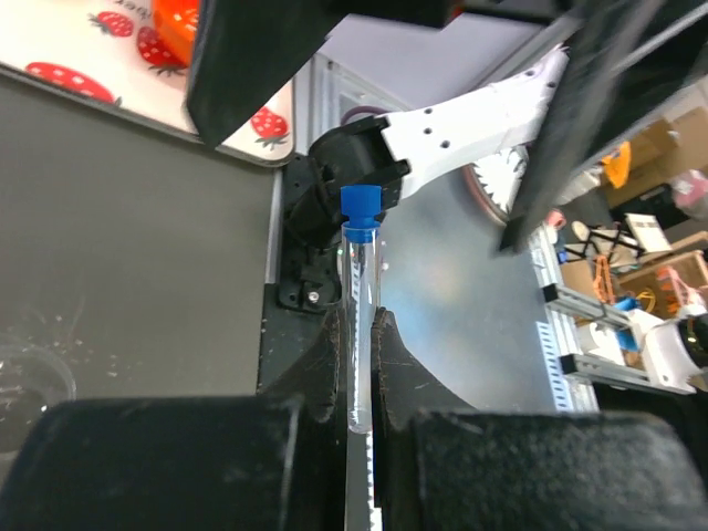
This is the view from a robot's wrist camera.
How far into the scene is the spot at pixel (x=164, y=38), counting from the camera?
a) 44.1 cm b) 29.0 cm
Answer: a
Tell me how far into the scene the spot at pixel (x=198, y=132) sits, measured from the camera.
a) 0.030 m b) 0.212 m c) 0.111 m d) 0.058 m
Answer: c
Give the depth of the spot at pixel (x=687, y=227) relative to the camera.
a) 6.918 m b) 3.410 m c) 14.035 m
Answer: b
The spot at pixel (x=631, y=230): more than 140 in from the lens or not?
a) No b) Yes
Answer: a
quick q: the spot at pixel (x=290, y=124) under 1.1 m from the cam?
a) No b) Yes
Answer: b
